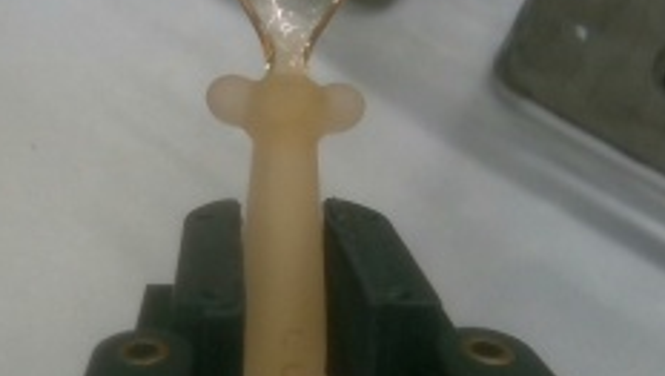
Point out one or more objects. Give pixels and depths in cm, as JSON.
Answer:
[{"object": "spoon", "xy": [285, 294], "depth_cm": 8.2}]

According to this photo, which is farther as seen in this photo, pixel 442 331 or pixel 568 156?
pixel 568 156

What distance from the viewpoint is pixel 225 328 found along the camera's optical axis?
0.233ft

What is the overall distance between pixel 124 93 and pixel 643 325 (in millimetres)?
161

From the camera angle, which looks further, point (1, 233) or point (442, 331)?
point (1, 233)

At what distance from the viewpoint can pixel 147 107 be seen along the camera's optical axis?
0.191 meters

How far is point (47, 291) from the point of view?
0.545 ft

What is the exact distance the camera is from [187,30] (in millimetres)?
202

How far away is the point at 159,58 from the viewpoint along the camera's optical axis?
198mm

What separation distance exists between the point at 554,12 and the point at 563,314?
7.7 centimetres

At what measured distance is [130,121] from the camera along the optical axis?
0.617 feet

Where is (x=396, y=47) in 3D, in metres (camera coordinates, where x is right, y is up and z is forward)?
(0.019, 0.044, 0.205)

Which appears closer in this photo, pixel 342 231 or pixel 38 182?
pixel 342 231

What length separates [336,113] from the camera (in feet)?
0.300

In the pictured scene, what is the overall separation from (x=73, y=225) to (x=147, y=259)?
0.025 meters

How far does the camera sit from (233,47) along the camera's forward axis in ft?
0.659

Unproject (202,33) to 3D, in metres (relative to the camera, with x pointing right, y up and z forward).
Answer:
(-0.043, 0.051, 0.202)

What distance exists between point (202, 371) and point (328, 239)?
0.027 meters
